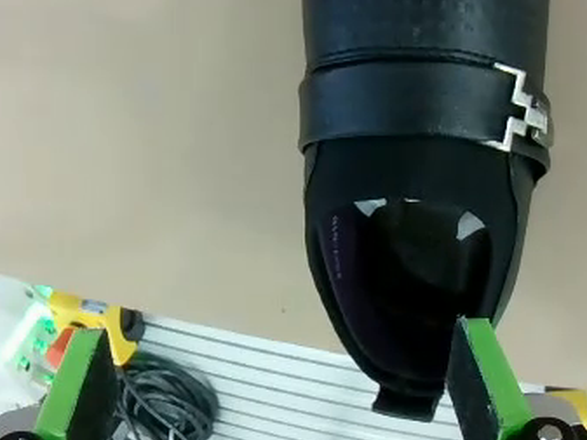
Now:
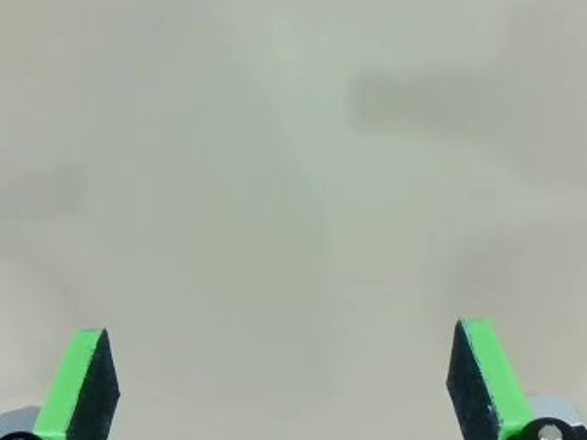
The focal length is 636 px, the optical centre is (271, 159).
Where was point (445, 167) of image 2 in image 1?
out of view
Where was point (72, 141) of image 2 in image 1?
out of view
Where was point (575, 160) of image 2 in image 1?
out of view
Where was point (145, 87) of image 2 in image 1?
out of view
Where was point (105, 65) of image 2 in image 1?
out of view
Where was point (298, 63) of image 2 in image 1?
out of view
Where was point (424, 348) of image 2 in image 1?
out of view
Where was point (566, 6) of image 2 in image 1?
out of view
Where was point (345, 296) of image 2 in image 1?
out of view
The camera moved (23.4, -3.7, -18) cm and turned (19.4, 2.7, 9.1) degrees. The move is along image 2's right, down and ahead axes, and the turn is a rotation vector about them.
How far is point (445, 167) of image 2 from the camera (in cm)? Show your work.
Match in image 1: out of view, so can't triangulate
Estimated depth ≈ 35.3 cm
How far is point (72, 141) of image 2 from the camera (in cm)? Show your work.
Match in image 1: out of view, so can't triangulate
Estimated depth ≈ 40.1 cm
